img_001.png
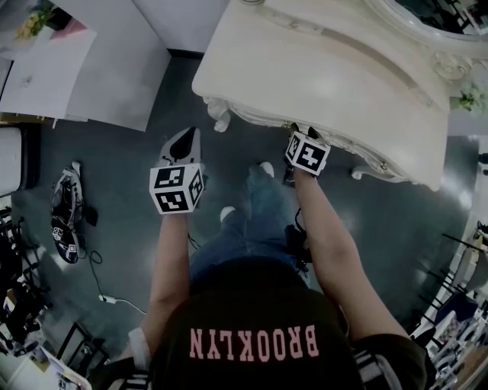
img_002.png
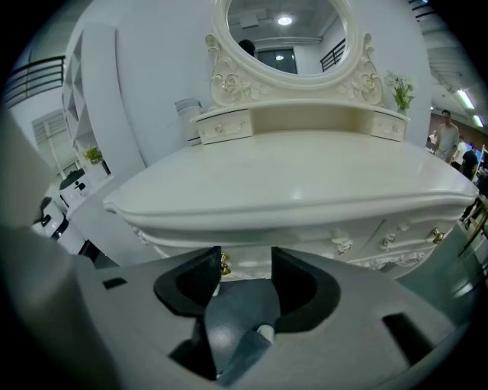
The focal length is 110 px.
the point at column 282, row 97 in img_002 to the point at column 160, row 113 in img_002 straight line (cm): 59
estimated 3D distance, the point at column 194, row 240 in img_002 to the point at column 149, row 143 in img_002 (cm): 80
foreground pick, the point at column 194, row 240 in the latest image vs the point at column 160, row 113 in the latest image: point at column 194, row 240 in the latest image
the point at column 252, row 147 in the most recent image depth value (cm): 18
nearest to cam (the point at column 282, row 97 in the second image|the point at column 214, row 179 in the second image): point at column 214, row 179 in the second image
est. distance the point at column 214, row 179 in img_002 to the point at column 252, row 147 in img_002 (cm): 9
